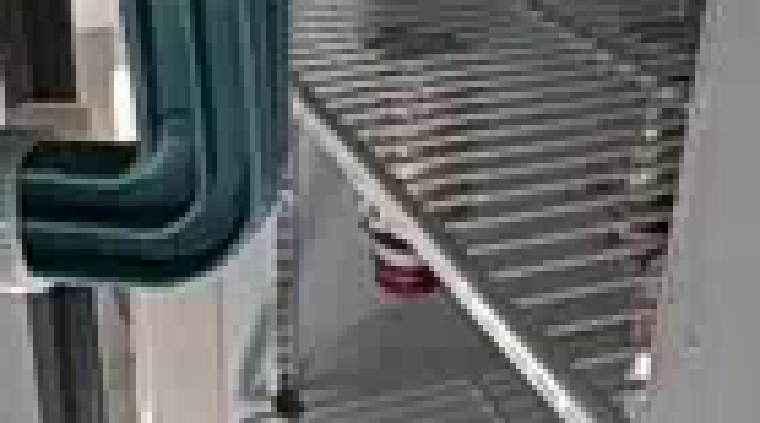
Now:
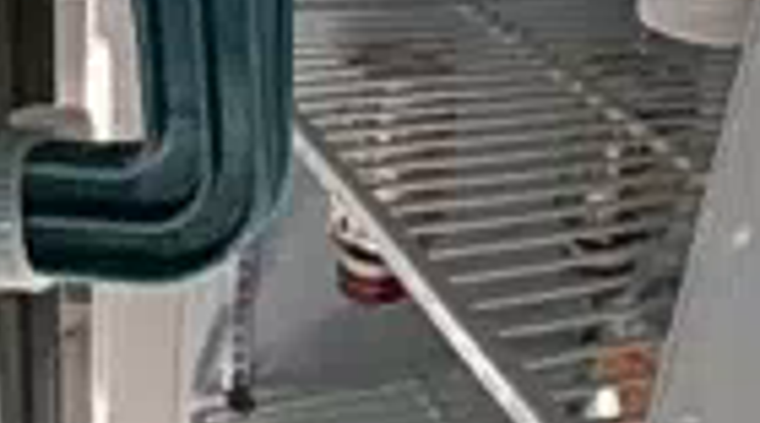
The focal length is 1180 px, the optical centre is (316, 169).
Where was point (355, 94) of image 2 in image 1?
[375, 76]
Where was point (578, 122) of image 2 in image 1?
[608, 89]
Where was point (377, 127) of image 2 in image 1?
[399, 105]
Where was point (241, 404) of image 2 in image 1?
[289, 409]
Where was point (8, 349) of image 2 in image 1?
[48, 363]
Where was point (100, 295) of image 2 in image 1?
[136, 307]
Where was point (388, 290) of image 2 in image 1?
[422, 278]
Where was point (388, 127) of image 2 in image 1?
[410, 105]
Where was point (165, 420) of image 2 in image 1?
out of view
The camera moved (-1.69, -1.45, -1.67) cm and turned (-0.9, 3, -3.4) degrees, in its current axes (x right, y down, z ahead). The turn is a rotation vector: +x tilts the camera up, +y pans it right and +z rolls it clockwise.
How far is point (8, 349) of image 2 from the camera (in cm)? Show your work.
In image 1: (48, 363)
Lens distortion: small
Without the rotation = (48, 363) rotated by (0.9, -3, 3.4) degrees = (-28, 328)
Disparity in x = -28 - 8 = -36 px
Pixels from centre = -28 - 316 = -344 px
Depth = (focal length · move right - pixels from centre · move ahead) / disparity = (1180 · (-1.69) - (-344) · (-1.67)) / (-36) = (-1994.2 - 574.48) / (-36) = -2568.68 / (-36) = 71.4 cm
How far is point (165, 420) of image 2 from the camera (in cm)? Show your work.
In image 1: out of view, so can't triangulate
Depth by eye ≈ 74.5 cm
